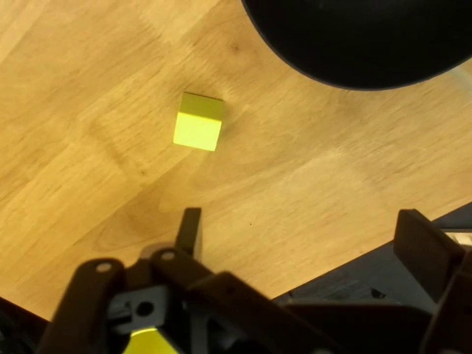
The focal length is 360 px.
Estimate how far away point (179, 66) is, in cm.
28.4
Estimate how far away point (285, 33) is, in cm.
22.8
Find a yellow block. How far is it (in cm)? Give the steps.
Pixel: (200, 112)
Opposite edges: (193, 147), (204, 96)
Apparent span = sqrt((204 - 193)^2 + (147 - 96)^2) = 52 px
Physical span ≈ 4.2 cm
Depth = focal length * physical span / apparent span = 360 * 4.2 / 52 = 29.1 cm
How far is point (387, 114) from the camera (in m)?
0.309
